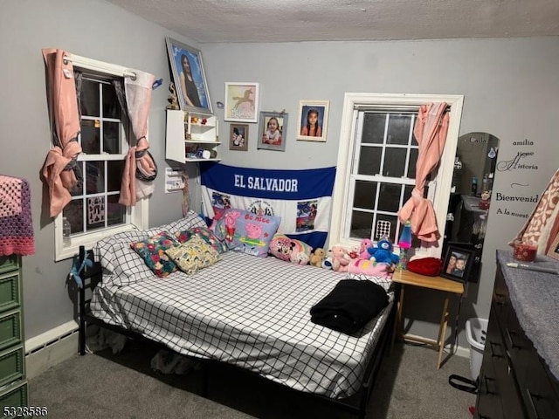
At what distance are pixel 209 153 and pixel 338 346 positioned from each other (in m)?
2.23

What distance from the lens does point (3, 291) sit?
1.89m

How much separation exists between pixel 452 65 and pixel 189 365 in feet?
9.46

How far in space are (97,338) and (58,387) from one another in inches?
18.1

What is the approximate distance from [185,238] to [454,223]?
2.15 meters

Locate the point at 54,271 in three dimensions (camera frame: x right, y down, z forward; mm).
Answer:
(-1500, 417, 2580)

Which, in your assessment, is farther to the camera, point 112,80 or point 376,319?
point 112,80

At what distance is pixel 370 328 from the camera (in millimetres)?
2227

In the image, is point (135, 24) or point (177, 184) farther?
point (177, 184)

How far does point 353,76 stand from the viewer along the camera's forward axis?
10.4 ft

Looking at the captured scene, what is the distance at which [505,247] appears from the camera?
115 inches

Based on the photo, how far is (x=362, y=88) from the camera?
3.14 meters

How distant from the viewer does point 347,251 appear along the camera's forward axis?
3273 mm

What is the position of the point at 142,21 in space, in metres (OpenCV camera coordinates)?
(-1.04, -1.43, 2.94)

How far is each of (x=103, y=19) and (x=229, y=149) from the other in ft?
4.85

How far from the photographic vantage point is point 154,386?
2.47 m

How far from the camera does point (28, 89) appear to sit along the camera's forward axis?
2248 millimetres

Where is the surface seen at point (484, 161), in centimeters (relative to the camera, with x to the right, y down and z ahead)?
(153, -36, 289)

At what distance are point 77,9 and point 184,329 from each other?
2.12 metres

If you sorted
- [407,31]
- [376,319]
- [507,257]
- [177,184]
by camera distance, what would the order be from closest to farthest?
[507,257] → [376,319] → [407,31] → [177,184]

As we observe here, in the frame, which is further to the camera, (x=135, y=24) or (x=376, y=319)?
(x=135, y=24)

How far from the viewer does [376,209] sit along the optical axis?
3.34m

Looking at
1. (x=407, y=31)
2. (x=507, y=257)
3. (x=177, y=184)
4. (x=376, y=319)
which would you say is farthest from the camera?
(x=177, y=184)
